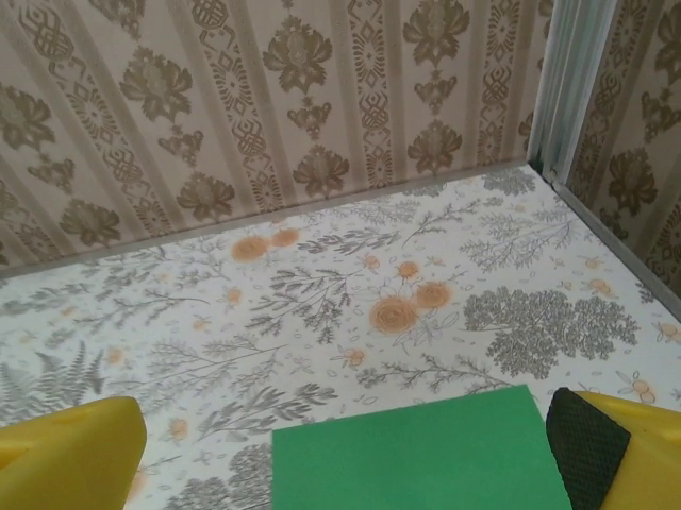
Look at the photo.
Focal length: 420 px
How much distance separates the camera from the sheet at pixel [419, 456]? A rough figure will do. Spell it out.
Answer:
Two hundred eighty millimetres
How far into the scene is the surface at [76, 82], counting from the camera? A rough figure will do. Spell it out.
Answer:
Three hundred eighty-nine millimetres
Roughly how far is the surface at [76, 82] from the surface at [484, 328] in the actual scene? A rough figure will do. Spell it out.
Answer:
Four hundred thirty-six millimetres
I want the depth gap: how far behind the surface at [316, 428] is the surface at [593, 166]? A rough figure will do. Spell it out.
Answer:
One hundred sixty-four millimetres
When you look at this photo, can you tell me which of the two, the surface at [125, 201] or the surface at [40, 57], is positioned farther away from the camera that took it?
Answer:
The surface at [125, 201]
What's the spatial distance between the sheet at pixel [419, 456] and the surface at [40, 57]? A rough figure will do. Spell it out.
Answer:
Four hundred sixty-two millimetres
